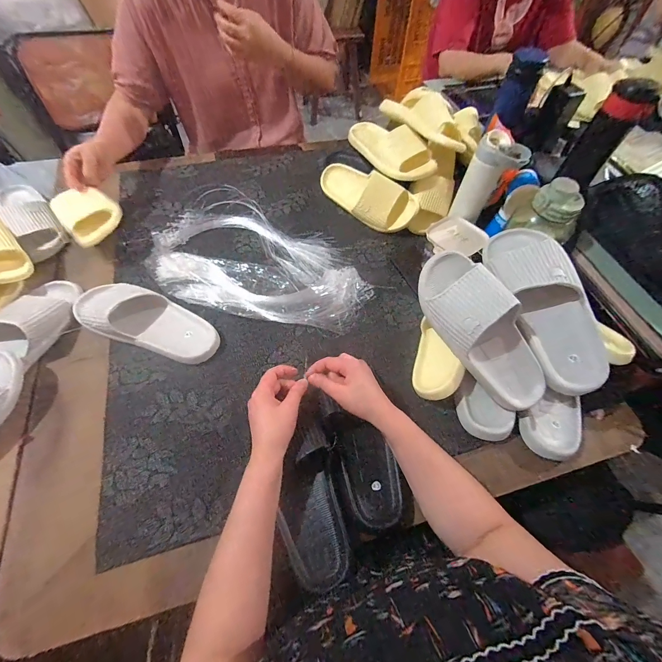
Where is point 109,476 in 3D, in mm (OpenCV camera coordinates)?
(-320, 210, 468)

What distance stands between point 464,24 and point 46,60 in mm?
1982

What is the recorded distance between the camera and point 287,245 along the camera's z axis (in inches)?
28.39

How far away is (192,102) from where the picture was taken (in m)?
0.851

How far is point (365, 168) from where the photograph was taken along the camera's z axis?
0.796 meters

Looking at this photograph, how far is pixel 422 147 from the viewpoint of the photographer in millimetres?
716

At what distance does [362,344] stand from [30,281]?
2.193 feet

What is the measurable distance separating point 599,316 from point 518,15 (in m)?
1.088

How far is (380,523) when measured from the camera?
1.438ft

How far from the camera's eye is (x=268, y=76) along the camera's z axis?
0.860m

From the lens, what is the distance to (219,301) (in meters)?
0.627

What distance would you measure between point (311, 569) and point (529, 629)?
25.9 cm

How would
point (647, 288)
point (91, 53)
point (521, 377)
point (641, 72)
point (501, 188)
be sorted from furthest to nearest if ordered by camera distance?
point (91, 53) > point (641, 72) > point (501, 188) > point (647, 288) > point (521, 377)

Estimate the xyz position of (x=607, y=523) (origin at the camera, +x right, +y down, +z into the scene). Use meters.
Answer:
(0.500, 0.349, 0.586)

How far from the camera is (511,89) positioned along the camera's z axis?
69.0 centimetres

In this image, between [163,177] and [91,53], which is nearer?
[163,177]

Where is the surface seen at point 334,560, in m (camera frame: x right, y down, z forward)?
(0.005, 0.291, 0.412)

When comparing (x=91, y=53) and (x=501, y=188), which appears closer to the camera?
(x=501, y=188)

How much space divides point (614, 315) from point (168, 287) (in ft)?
2.722

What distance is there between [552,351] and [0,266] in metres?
0.960

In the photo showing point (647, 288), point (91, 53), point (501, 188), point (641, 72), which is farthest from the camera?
point (91, 53)

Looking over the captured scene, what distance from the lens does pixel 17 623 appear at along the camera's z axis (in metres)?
0.388
